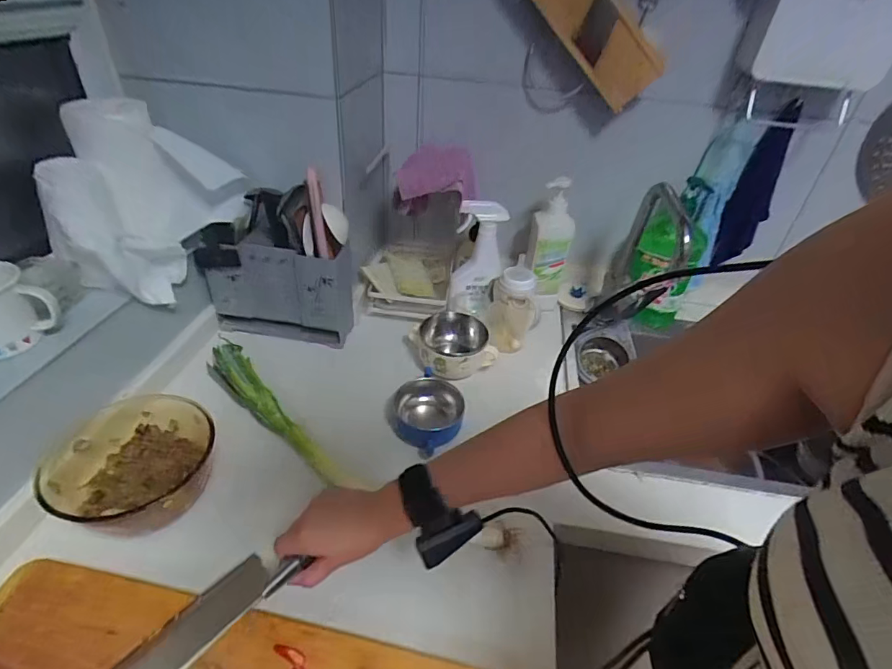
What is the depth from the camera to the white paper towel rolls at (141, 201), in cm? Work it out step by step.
Edge pixels: (64, 104), (228, 222)
Actual size parallel to the image plane ~ 30.4 cm
Size in pixels = sqrt((228 - 64)**2 + (222 - 104)**2) = 202 px
Focal length ~ 480 px
Distance from the camera = focal length * actual size / size in pixels = 480 * 30.4 / 202 = 72.2 cm
